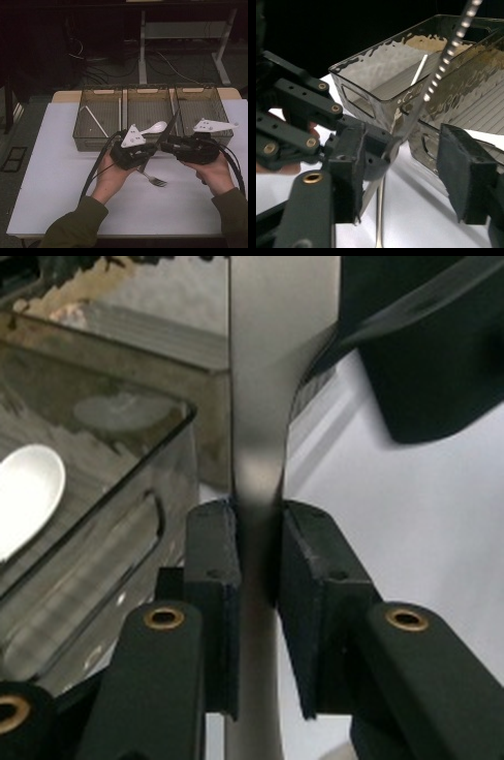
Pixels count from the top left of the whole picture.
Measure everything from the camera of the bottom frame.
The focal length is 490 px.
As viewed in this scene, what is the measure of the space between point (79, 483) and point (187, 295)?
7.68 inches

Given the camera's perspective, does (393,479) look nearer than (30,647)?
No

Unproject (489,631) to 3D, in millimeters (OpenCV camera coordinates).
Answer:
(102, 54, 218)

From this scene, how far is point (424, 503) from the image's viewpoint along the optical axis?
268 millimetres

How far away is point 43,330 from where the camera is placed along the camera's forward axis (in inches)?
10.07

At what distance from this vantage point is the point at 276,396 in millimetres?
99

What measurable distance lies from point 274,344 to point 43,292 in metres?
0.385

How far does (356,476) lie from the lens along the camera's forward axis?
0.281m

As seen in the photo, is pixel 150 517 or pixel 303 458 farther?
pixel 303 458

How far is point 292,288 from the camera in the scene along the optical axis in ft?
0.302

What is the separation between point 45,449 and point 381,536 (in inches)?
7.16

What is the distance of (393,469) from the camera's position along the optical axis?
28.5 cm

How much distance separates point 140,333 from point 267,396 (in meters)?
0.331

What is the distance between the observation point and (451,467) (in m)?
0.287

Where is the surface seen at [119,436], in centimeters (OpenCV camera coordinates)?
(-6.8, -3.6, 24.4)

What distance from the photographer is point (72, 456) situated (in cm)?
27.9

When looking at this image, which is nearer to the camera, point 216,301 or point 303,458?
point 303,458
